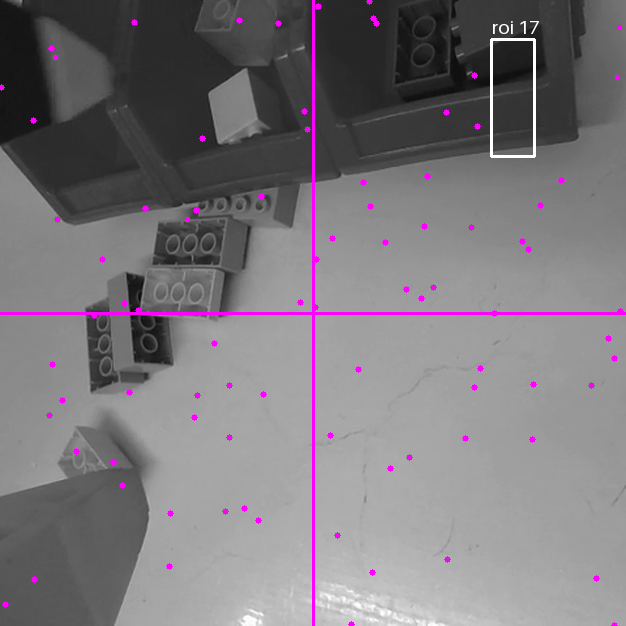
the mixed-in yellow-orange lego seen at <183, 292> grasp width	3.2 centimeters
